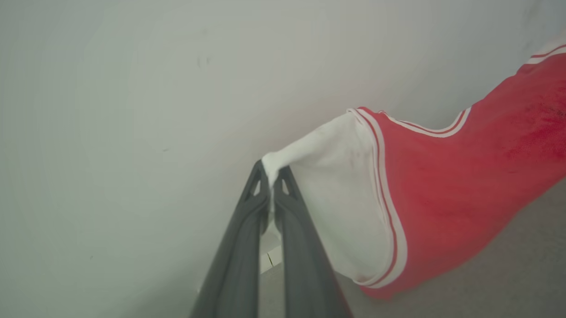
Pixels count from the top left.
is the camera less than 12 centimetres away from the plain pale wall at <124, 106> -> No.
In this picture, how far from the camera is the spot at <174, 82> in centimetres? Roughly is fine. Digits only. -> 29
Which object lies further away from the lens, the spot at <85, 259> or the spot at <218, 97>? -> spot at <85, 259>
